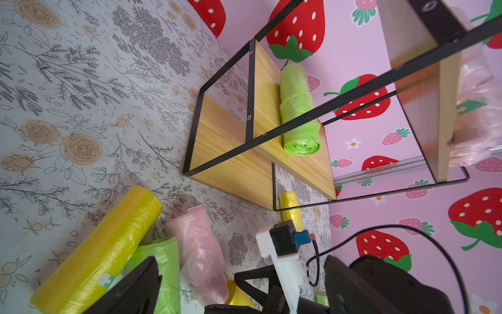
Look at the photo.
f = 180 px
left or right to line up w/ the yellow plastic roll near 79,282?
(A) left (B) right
(A)
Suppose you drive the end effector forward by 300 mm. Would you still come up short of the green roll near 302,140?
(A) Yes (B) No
(B)
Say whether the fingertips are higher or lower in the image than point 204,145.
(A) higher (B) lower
(B)
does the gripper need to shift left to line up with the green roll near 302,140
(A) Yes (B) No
(B)
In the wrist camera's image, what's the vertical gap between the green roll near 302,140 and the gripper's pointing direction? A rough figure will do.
Up: 4 mm
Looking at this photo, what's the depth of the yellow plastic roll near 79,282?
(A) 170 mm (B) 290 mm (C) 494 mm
(A)
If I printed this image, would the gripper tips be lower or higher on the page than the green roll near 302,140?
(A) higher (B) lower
(B)
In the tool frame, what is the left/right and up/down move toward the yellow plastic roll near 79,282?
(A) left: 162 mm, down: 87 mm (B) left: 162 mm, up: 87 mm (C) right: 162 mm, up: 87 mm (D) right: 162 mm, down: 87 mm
(A)
